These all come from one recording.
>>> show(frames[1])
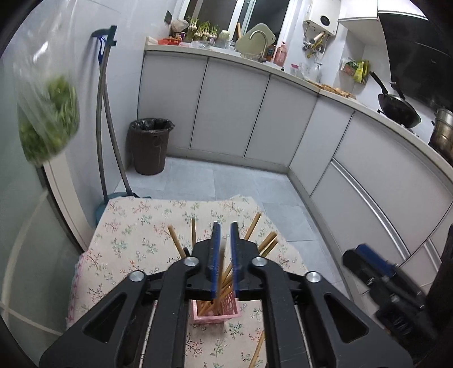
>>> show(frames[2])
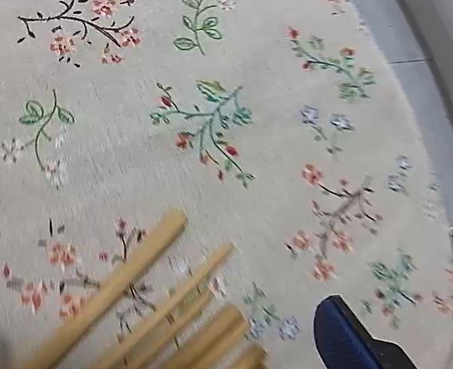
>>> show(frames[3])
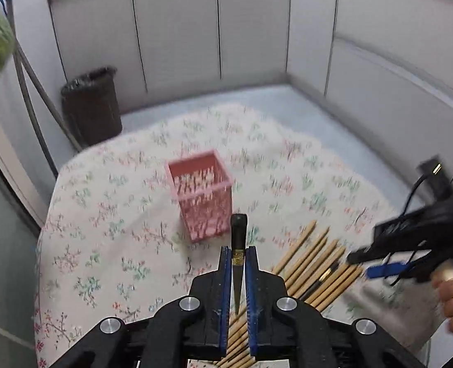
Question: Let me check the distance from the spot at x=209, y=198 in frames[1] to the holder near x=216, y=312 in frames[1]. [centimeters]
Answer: approx 74.9 cm

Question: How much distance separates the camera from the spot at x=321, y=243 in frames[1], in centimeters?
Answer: 89.0 cm.

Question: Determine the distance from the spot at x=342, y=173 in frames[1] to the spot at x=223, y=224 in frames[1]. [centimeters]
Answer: I get 75.6 cm.

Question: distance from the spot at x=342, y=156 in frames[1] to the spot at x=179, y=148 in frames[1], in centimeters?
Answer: Best guess: 106.7 cm.

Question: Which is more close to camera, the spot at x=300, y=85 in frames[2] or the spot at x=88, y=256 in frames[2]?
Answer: That would be the spot at x=88, y=256 in frames[2].

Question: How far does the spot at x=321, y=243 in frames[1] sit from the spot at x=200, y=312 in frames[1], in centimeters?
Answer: It's about 89.6 cm.

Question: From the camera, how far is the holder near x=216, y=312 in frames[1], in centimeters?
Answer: Estimated at 27.6 cm.

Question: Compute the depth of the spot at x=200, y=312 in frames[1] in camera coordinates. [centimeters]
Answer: It's roughly 25.1 cm from the lens.

